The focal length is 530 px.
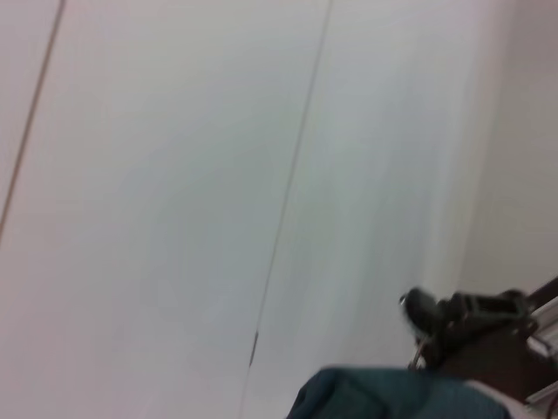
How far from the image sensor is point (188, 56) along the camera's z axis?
0.507 m

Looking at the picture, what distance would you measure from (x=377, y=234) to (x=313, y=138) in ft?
0.999

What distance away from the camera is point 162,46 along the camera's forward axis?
1.571ft

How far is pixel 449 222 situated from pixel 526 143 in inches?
13.32

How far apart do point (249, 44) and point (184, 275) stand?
257 mm

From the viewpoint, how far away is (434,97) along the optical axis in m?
1.068

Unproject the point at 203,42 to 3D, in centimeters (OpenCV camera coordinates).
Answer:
(-6.8, -16.5, 51.9)

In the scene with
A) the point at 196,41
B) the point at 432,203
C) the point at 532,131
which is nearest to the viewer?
the point at 196,41

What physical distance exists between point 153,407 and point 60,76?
0.334 meters

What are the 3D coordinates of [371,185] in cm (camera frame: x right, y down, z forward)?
(16.6, -4.5, 89.4)

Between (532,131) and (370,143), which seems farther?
(532,131)

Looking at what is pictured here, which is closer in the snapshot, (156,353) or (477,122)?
(156,353)

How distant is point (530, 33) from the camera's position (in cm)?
145.8

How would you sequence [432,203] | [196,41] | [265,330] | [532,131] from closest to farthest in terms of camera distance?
[196,41] → [265,330] → [432,203] → [532,131]

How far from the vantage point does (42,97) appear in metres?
0.393

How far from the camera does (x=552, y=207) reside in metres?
1.368

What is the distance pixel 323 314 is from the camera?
0.828 meters

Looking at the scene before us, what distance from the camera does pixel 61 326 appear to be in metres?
0.440

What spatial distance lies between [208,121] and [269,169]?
0.413 feet

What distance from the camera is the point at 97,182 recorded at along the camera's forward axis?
446mm

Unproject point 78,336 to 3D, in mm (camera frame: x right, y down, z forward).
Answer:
(-166, 106, 455)

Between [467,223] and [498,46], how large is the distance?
466 millimetres

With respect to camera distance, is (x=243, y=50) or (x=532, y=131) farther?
(x=532, y=131)
